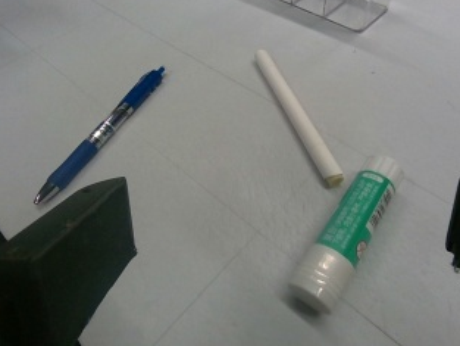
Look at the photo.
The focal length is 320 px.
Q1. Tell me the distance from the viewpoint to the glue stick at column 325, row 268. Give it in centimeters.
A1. 16 cm

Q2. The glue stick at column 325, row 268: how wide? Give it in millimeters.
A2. 24 mm

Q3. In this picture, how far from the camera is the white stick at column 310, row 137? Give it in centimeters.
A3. 23 cm

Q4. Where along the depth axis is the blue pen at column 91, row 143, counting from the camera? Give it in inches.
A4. 9 in

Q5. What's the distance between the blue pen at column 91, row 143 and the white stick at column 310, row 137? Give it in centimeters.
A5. 16 cm

